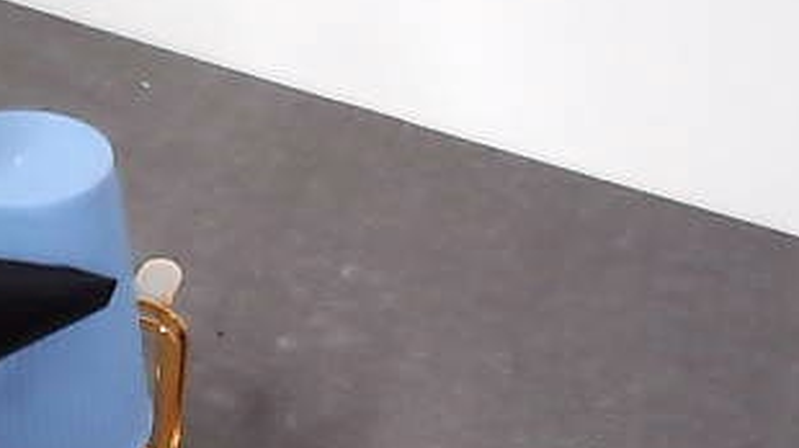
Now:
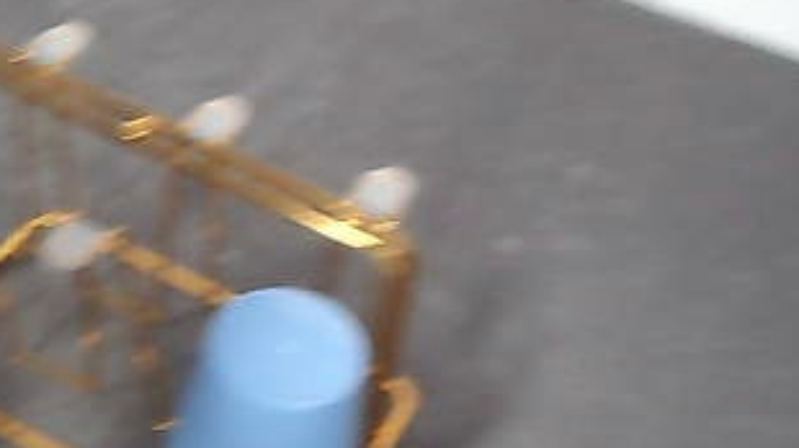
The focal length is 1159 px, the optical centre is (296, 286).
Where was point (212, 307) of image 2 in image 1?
hidden
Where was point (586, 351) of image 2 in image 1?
[365, 434]
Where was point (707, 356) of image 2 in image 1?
[475, 429]
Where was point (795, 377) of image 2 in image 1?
[553, 442]
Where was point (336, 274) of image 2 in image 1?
hidden
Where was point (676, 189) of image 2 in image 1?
[439, 281]
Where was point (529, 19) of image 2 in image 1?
[299, 137]
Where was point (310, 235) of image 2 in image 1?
hidden
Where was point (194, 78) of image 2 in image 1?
out of view
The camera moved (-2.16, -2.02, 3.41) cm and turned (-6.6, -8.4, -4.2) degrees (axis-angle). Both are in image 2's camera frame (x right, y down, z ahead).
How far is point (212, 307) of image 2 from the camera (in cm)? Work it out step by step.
Same point in image 1: hidden, so can't triangulate
Estimated depth ≈ 60.1 cm
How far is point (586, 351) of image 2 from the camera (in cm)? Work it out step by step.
Same point in image 1: (365, 434)
Lens distortion: small
With the camera's turn undone = (365, 434) rotated by (6.6, 8.4, 4.2) degrees = (531, 312)
Disparity in x = 531 − 586 = -55 px
Pixels from centre = 531 − 296 = 235 px
Depth = (focal length × move right − pixels from centre × move ahead) / disparity = (1159 × (-2.16) − 235 × 3.41) / (-55) = (-2503.44 − 801.35) / (-55) = -3304.79 / (-55) = 60.1 cm
